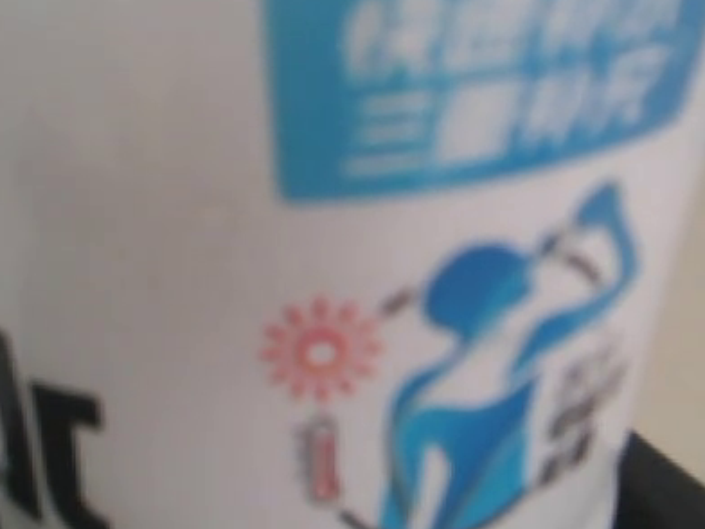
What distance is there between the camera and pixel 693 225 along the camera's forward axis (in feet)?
0.980

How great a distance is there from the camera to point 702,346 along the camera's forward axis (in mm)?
242

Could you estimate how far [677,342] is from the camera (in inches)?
9.55

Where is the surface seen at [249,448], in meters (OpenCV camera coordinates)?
(-0.007, 0.012, 0.059)

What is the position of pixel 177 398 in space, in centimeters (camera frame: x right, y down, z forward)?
(-1.1, 0.9, 5.7)

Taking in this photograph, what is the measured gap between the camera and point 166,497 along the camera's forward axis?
0.061m

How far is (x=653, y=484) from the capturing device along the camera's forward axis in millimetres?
85

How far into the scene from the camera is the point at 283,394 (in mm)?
57

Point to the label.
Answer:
(308, 267)

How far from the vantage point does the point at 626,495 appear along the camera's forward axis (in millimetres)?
85

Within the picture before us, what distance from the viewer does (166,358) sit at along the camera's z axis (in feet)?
0.184
